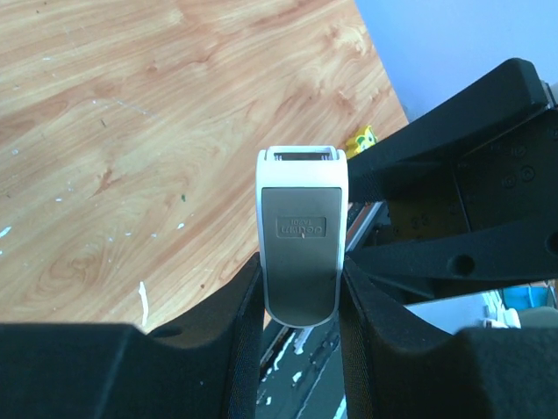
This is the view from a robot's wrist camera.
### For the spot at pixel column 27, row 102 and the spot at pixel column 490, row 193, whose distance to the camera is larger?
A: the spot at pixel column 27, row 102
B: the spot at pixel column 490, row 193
A: the spot at pixel column 27, row 102

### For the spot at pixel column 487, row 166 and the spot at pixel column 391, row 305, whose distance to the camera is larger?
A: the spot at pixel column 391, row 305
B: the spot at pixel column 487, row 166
B: the spot at pixel column 487, row 166

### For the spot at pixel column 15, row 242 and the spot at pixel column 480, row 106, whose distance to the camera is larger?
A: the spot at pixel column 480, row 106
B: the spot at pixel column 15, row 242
B: the spot at pixel column 15, row 242

